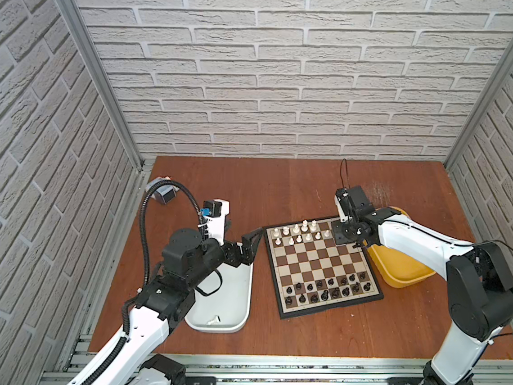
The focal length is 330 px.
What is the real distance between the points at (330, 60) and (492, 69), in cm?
49.9
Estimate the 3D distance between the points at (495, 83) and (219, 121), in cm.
88.9
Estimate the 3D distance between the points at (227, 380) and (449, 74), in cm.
107.9
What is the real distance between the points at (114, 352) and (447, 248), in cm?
54.0
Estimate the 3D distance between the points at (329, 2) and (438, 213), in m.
0.758
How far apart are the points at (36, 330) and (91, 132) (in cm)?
54.5
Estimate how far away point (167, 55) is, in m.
0.964
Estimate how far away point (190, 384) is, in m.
0.761
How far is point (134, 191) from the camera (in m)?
1.185
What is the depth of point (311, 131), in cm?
118.3
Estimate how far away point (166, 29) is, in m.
0.899
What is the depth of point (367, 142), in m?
1.221
